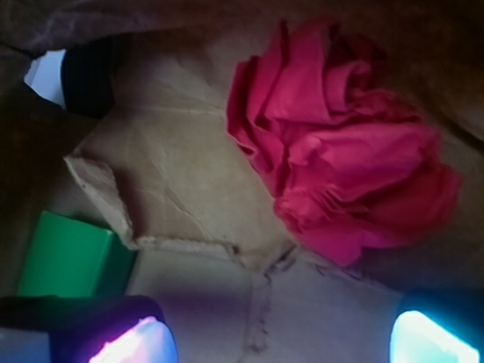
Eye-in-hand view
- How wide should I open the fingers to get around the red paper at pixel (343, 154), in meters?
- About 0.038 m.
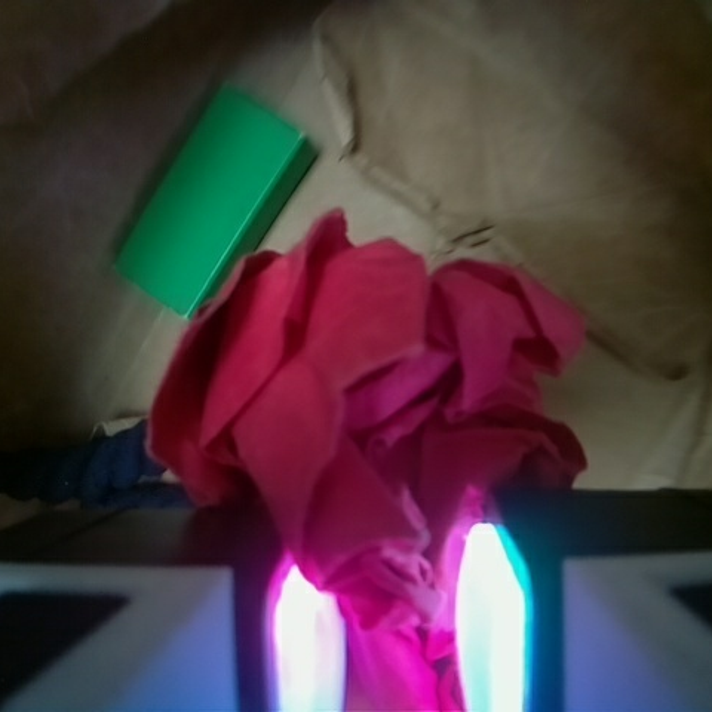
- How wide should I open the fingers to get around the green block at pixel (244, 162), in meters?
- About 0.032 m.
